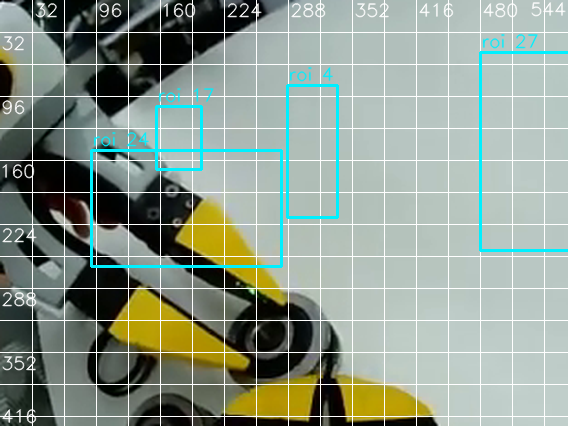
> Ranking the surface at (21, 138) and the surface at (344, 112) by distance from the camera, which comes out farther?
the surface at (344, 112)
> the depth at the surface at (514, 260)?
13.4cm
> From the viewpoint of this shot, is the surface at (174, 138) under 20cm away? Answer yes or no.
no
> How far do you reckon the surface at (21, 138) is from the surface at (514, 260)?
20.7cm
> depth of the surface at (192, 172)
29.3cm
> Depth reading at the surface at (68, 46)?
299.1cm
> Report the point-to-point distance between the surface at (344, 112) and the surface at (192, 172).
12.4cm
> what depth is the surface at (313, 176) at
22.7cm
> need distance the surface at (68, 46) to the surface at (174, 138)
358.5cm
